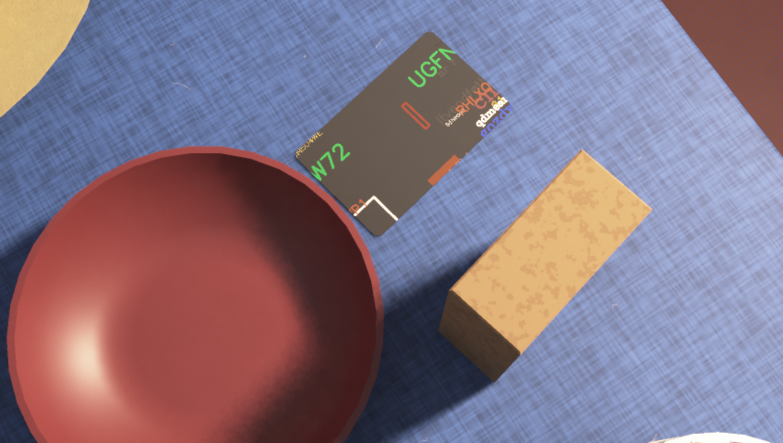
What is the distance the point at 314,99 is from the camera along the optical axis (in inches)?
18.41

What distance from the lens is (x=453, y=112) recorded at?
0.47 meters

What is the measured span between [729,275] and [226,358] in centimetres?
21.8

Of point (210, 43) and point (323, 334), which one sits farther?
point (210, 43)

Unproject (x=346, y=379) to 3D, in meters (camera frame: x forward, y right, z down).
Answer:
(0.416, -0.018, 0.063)

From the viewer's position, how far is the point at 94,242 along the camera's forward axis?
1.422ft

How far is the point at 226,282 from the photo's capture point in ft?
1.45

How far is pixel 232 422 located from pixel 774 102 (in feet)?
4.00

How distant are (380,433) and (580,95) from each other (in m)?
0.17

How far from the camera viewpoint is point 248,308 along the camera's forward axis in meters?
0.44

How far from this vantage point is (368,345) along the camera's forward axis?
41.1cm

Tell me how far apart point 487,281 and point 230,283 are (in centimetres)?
13.7

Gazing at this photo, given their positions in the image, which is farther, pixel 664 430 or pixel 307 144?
pixel 307 144

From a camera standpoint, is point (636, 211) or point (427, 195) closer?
point (636, 211)

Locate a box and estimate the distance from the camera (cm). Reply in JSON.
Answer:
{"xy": [539, 264], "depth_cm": 35.2}

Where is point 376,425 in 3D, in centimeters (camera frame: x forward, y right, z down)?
(43.1, -0.6, 8.5)

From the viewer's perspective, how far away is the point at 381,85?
0.47 metres

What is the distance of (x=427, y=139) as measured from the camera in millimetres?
462
